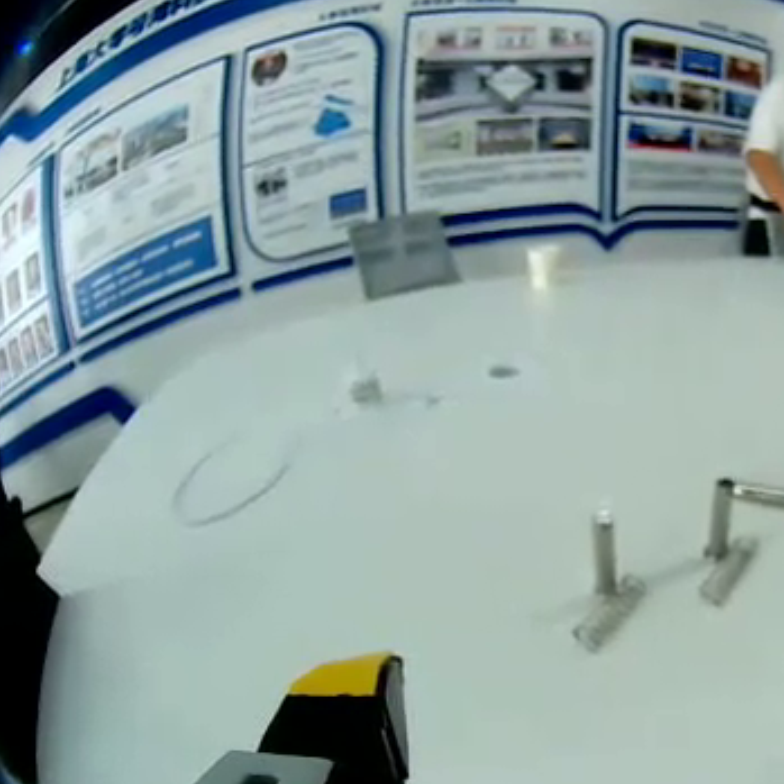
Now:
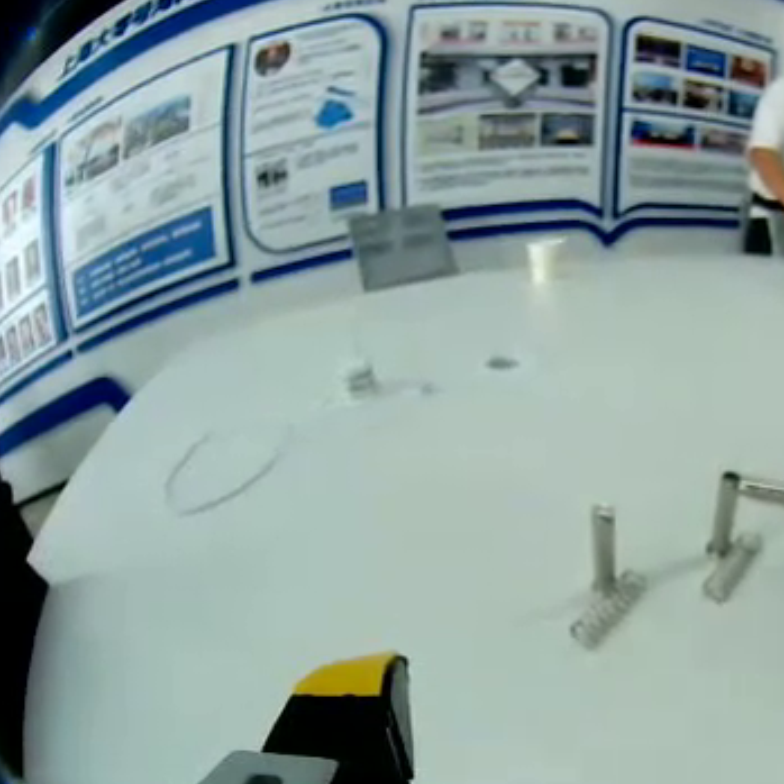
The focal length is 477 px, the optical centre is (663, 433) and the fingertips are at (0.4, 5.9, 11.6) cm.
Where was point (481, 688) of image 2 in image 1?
[486, 690]
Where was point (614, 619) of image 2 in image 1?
[616, 622]
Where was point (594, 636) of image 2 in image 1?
[596, 639]
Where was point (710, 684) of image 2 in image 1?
[709, 683]
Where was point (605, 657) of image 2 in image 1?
[607, 659]
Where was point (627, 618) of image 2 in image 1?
[628, 621]
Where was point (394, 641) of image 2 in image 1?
[390, 643]
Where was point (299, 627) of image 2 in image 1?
[307, 633]
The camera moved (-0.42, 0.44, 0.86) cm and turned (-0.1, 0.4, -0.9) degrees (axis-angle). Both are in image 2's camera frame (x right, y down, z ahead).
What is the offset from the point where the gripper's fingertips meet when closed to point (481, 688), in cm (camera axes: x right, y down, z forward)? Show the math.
Match in image 1: (486, 690)
Lens distortion: too large to triangulate
Estimated depth ~ 19.9 cm
Right of the camera ~ -9.0 cm
Down from the camera ~ 12.6 cm
Offset = (right, down, depth) - fingertips = (-9.0, 12.6, 19.9) - (0.4, 5.9, 11.6) = (-9.4, 6.7, 8.3) cm
If I closed now, would that point be between the fingertips? no
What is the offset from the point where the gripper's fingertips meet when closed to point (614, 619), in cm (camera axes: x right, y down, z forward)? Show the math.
Match in image 1: (616, 622)
Lens distortion: small
Without the rotation = (616, 622) rotated by (0.1, -0.4, 0.9) degrees = (610, 620)
Parallax in x = 610 - 614 = -4 px, too small to triangulate
Estimated depth ~ 24.4 cm
Right of the camera ~ -2.6 cm
Down from the camera ~ 10.1 cm
Offset = (right, down, depth) - fingertips = (-2.6, 10.1, 24.4) - (0.4, 5.9, 11.6) = (-3.0, 4.2, 12.8) cm
If I closed now, would that point be between the fingertips? no
